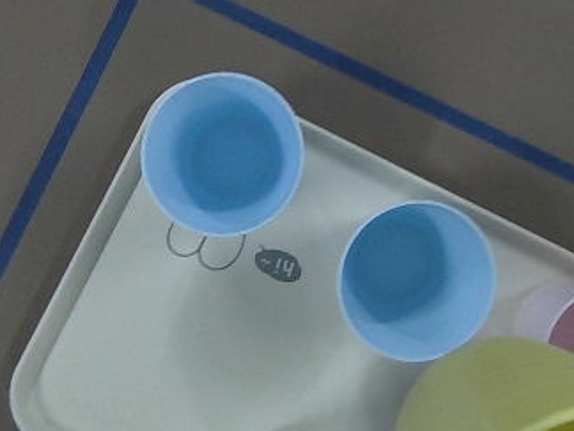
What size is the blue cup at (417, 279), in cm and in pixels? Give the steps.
Real span ≈ 8.0 cm
Edge pixels: (417, 203), (417, 360)
Span in pixels = 360 − 203 = 157 px
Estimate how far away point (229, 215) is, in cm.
43.7
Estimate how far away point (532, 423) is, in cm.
16.7
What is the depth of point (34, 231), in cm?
46.1
